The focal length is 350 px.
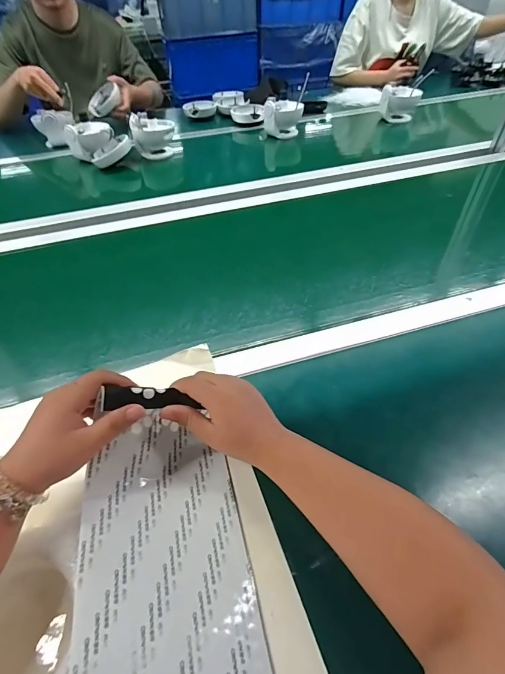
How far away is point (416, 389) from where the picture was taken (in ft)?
1.432

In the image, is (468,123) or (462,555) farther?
(468,123)

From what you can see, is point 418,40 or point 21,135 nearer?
point 21,135

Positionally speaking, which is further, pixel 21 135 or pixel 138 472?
pixel 21 135

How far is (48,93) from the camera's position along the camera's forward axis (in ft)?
3.309

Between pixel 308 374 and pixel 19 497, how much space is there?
316 mm

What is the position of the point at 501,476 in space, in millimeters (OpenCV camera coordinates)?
(257, 144, 359)

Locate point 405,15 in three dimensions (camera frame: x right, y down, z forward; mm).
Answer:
(600, -1257, 1362)

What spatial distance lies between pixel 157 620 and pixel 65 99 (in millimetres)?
1299

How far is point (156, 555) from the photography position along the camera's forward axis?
289mm

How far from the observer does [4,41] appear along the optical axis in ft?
3.780

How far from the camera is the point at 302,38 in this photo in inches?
85.74

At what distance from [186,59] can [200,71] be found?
96mm

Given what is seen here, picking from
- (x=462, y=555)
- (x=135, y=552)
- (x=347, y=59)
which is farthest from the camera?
(x=347, y=59)

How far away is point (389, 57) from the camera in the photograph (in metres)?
1.426

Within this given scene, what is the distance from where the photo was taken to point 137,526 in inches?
11.87

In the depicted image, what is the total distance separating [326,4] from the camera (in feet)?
6.791

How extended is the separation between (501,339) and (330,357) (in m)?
0.236

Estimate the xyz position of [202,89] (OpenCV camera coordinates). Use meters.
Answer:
(-0.315, -1.546, 2.178)

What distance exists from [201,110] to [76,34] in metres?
0.528

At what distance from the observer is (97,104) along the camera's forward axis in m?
1.116

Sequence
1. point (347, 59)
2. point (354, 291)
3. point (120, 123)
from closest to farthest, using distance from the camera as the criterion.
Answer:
point (354, 291), point (120, 123), point (347, 59)

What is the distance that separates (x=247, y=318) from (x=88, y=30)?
142.9 cm
